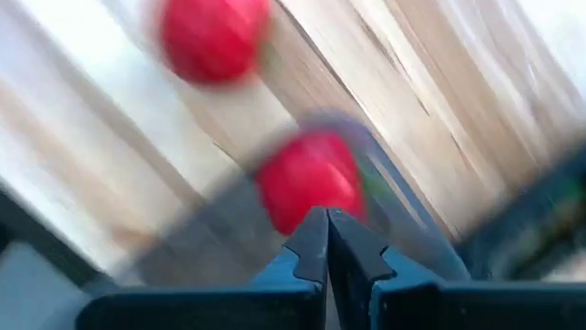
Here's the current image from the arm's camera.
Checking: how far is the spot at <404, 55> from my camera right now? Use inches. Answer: 8.6
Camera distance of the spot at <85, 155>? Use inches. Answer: 8.5
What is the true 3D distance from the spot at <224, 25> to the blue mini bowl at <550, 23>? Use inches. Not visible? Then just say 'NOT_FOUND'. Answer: NOT_FOUND
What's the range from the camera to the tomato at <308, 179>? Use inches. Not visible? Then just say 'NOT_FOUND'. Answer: 6.6
